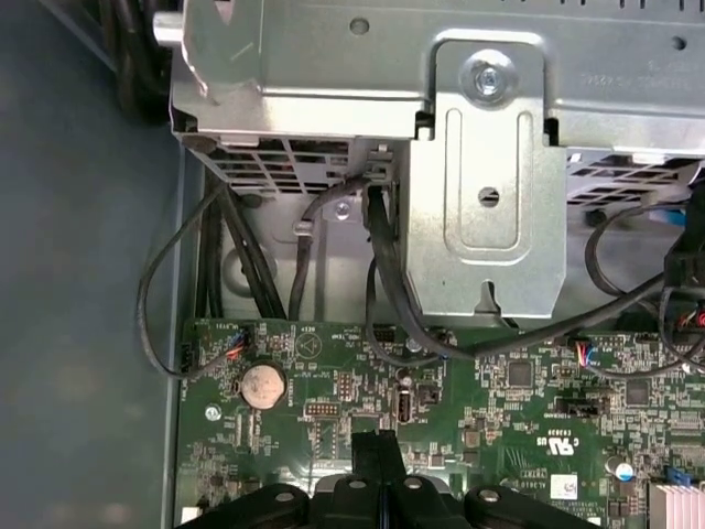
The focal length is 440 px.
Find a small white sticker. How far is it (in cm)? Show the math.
Position in the image: (565, 486)
Edges: (550, 487), (577, 487)
Size in pixels = 577 - 550 = 27 px
Real size ≈ 1.3 cm
Distance from the camera = focal length · real size / size in pixels = 440 · 1.3 / 27 = 21.2 cm
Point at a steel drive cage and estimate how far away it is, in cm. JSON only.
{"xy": [485, 166], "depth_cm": 13.1}
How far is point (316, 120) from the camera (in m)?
0.133
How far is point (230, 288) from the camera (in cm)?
22.5
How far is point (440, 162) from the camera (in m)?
0.131
